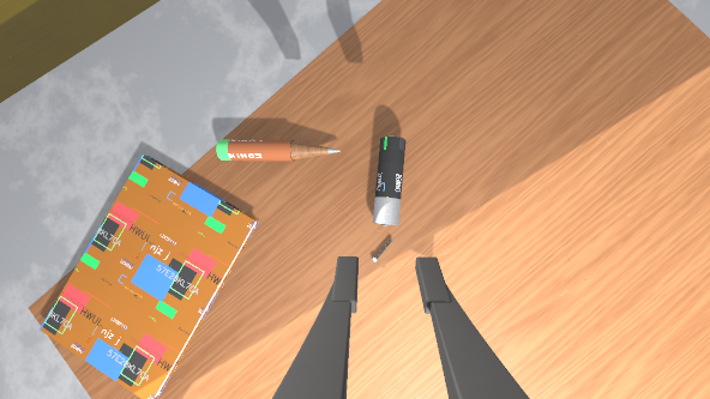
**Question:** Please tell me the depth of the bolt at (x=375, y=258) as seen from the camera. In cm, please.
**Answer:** 24 cm

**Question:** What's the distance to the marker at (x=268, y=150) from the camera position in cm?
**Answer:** 24 cm

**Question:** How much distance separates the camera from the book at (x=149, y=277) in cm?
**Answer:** 25 cm

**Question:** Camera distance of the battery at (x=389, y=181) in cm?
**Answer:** 23 cm

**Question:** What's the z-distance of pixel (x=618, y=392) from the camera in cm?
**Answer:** 22 cm

